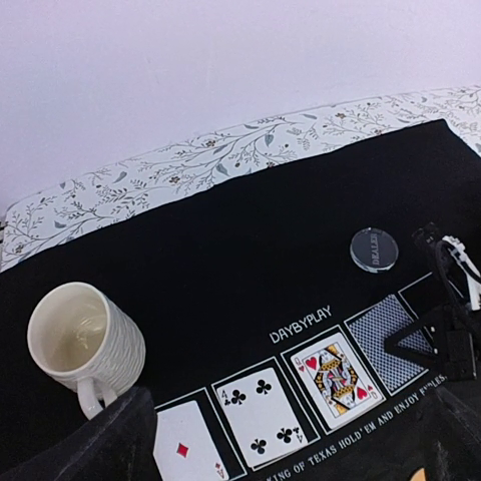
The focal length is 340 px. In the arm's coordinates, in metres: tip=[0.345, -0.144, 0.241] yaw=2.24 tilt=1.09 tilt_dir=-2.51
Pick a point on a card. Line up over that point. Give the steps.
Card: at (186, 455)
Going straight down, the gripper lands at: (273, 441)
Gap right in the picture ≈ -0.081 m
Gap up in the picture ≈ -0.019 m
Picture right, in the arm's axes = (cos(yaw), sin(yaw)) = (cos(2.24), sin(2.24)) = (-0.620, 0.784)
Picture up, in the arm's axes = (-sin(yaw), cos(yaw)) = (-0.784, -0.620)
Move = gap right × picture right + gap up × picture up = -0.081 × (-0.620, 0.784) + (-0.019) × (-0.784, -0.620) = (0.065, -0.052) m
Target = tip + move = (0.345, -0.144) + (0.065, -0.052) = (0.410, -0.196) m
Length of the move = √(0.065² + (-0.052)²) = 0.083 m
Already lined up (within 0.02 m)? 0.083 ≥ 0.02, so no
